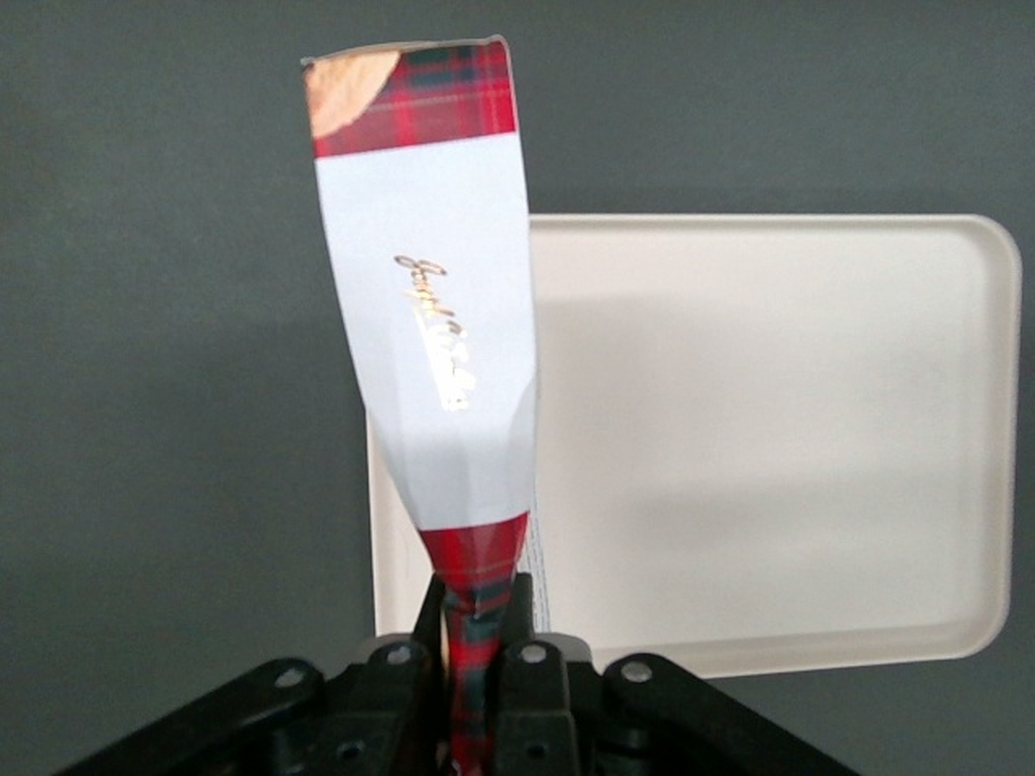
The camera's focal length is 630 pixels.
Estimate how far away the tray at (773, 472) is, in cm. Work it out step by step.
Real size ≈ 28.4 cm
Edge pixels: (776, 217), (776, 670)
Size in the image = 670 − 217 = 453 px
Distance = focal length × real size ÷ size in the image = 630 × 28.4 ÷ 453 = 39.5 cm
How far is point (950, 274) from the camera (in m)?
0.393
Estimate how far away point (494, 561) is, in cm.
12.3
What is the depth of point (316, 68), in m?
0.107
